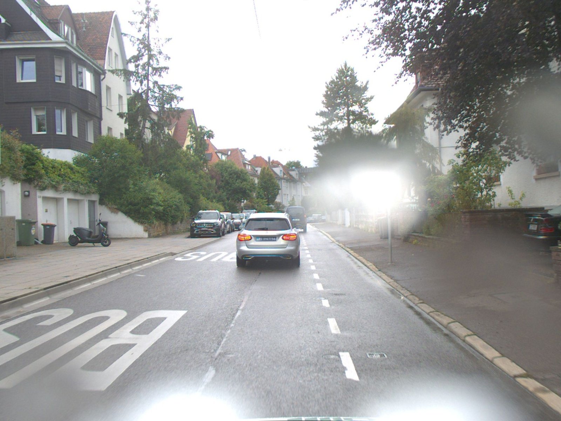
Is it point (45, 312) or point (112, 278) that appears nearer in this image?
point (45, 312)

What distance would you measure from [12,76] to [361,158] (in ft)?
137

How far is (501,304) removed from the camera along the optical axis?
8024 millimetres

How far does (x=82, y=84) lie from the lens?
4179cm

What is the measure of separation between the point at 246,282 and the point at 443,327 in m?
5.50

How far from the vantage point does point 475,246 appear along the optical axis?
14.1 m

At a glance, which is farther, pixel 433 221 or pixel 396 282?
pixel 433 221

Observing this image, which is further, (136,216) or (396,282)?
(136,216)

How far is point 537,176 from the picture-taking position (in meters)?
17.0

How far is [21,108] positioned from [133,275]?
2635 centimetres

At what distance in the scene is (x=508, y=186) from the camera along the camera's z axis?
19.3m

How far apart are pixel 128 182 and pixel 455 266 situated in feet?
84.3

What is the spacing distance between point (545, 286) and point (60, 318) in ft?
24.0

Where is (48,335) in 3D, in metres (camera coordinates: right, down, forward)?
(-2.77, 1.42, 6.92)

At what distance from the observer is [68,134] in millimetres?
35881

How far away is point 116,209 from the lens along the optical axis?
34148 millimetres

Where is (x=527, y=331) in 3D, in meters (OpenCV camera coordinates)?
(2.81, 1.31, 6.36)

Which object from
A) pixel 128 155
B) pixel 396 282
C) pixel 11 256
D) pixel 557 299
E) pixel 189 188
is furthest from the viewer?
pixel 189 188

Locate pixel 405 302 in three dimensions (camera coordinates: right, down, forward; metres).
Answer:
(2.04, 1.44, 9.20)

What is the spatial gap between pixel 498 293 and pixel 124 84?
43.6 metres

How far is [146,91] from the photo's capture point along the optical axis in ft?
136

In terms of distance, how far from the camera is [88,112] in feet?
128

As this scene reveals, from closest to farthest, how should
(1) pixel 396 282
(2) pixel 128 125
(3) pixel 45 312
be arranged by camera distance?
(3) pixel 45 312
(1) pixel 396 282
(2) pixel 128 125
